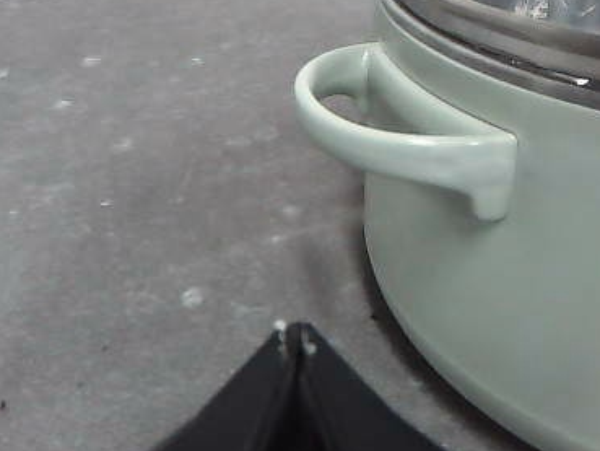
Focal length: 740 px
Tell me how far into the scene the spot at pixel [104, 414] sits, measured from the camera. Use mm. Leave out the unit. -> 280
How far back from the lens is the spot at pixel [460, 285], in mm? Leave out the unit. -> 217
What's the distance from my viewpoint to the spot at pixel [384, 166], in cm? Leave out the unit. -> 18
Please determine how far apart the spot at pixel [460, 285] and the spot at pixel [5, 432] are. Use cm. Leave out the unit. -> 18
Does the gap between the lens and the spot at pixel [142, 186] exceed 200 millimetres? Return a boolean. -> true
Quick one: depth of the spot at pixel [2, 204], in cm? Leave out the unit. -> 40
